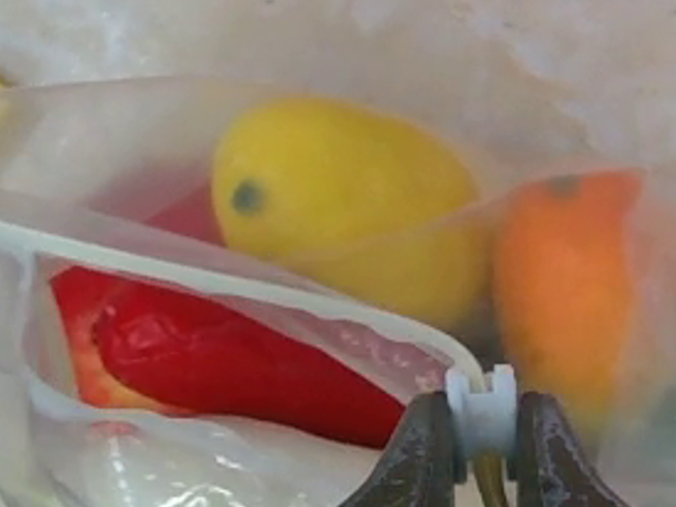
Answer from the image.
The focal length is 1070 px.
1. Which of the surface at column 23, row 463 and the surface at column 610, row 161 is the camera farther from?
It's the surface at column 610, row 161.
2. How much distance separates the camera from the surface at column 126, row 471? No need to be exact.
Approximately 21 centimetres.
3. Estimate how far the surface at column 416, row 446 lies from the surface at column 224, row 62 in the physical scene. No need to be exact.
My estimate is 27 centimetres.
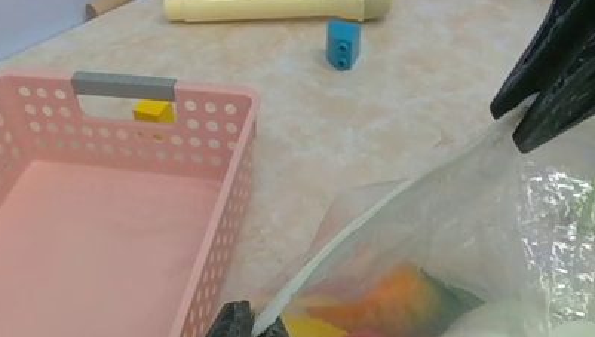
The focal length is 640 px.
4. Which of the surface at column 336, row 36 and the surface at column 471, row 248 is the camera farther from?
It's the surface at column 336, row 36.
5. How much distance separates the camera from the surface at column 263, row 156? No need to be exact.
Approximately 53 centimetres.
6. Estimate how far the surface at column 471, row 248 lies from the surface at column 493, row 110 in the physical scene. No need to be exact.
My estimate is 6 centimetres.
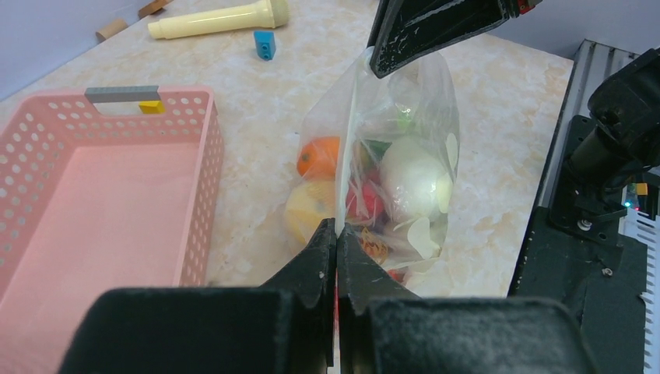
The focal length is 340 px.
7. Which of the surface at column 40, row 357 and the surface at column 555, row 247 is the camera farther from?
It's the surface at column 555, row 247.
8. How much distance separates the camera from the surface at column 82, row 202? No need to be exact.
Approximately 39 centimetres.
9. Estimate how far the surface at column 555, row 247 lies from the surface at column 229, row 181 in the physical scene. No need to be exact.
My estimate is 38 centimetres.
